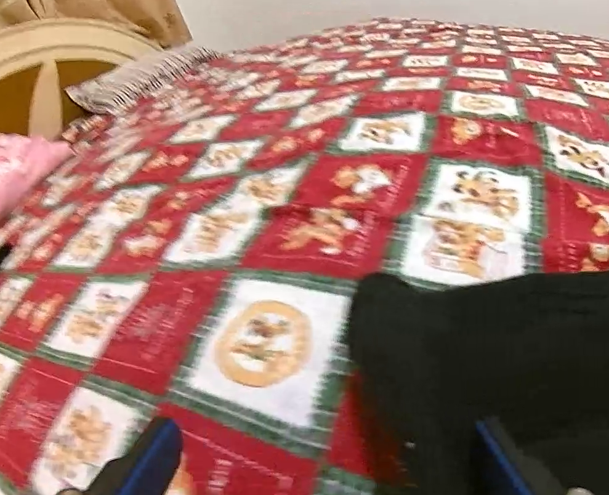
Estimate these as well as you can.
[INFO] greater camera distance (the point at column 213, row 37, the point at column 537, row 148): point at column 213, row 37
[INFO] the point at column 469, row 348 depth (meters): 0.130
[INFO] Distance (the point at column 213, row 37, the point at column 197, row 467) (meters): 2.215
[INFO] estimated 3D distance, the point at column 537, row 148 to the point at column 218, row 1 (meters): 2.067
[INFO] estimated 3D distance, the point at column 469, row 348 to the point at column 552, row 259 (meters): 0.108
[INFO] distance camera to the point at column 218, row 1 (meters): 1.739
[INFO] depth at the point at column 552, row 259 (meters): 0.189
